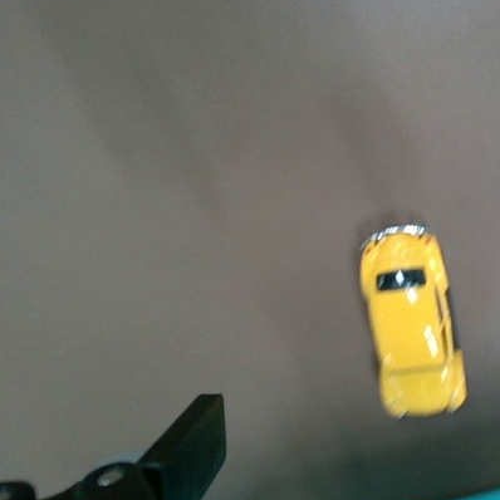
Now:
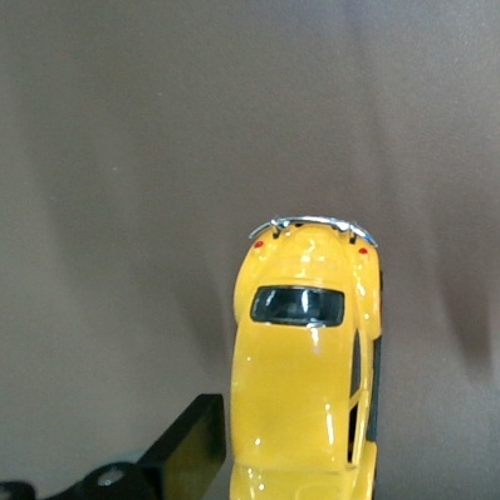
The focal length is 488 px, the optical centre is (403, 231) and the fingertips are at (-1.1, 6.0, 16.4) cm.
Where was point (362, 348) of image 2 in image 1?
[440, 296]
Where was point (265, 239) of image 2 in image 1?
[371, 246]
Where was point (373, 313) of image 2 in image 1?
[442, 274]
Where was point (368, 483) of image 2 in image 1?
[462, 374]
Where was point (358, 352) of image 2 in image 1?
[438, 299]
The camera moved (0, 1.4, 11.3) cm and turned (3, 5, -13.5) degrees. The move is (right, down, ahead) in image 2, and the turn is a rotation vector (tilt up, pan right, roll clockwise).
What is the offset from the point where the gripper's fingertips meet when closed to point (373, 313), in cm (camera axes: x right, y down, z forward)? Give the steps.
Match in image 1: (442, 274)
Lens distortion: small
Corrected for the turn = (442, 274) rotated by (-3, -5, 13.5) degrees = (386, 303)
Shift in x = 386 − 373 = 13 px
Pixels from centre = 386 − 403 = -17 px
Depth = (focal length × move right − pixels from centre × move ahead) / shift = (488 × 0 − (-17) × 11.3) / 13 = (0 − (-192.1)) / 13 = 192.1 / 13 = 14.8 cm
Right of the camera = (x − centre x) × depth / focal length = (373 − 403) × 14.8 / 488 = -0.9 cm
Down from the camera = (y − centre y) × depth / focal length = (313 − 231) × 14.8 / 488 = 2.5 cm
From the fingertips = (right, down, depth) − fingertips = (-0.9, 2.5, 14.8) − (-1.1, 6.0, 16.4) = (0.2, -3.5, -1.6) cm
Between the fingers? no
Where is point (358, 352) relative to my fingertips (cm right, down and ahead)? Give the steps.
Match in image 1: (438, 299)
Lens distortion: small
Corrected for the turn = (438, 299) rotated by (-3, -5, 13.5) degrees = (376, 326)
Shift in y = 326 − 352 = -26 px
Pixels from centre = 326 − 231 = 95 px
Depth = (focal length × move down − pixels from centre × move ahead) / shift = (488 × 1.4 − 95 × 11.3) / (-26) = (683.2 − 1073.5) / (-26) = -390.3 / (-26) = 15.0 cm
Right of the camera = (x − centre x) × depth / focal length = (358 − 403) × 15.0 / 488 = -1.4 cm
Down from the camera = (y − centre y) × depth / focal length = (352 − 231) × 15.0 / 488 = 3.7 cm
From the fingertips = (right, down, depth) − fingertips = (-1.4, 3.7, 15.0) − (-1.1, 6.0, 16.4) = (-0.3, -2.3, -1.4) cm
Between the fingers? no
